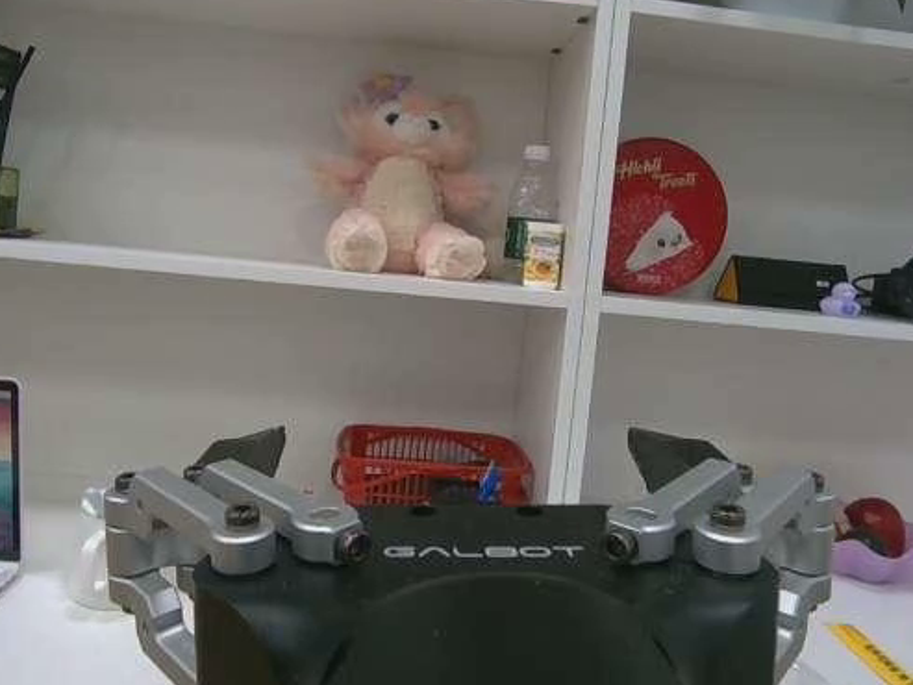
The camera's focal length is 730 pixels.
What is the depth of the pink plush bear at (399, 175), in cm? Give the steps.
True size ≈ 22.3 cm
Edge pixels: (317, 169), (487, 182)
Apparent size = sqrt((487 - 317)^2 + (182 - 169)^2) = 170 px
Depth = focal length * true size / apparent size = 730 * 22.3 / 170 = 95.8 cm
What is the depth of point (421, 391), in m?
1.070
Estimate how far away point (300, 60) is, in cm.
103.3
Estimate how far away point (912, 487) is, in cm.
112.4
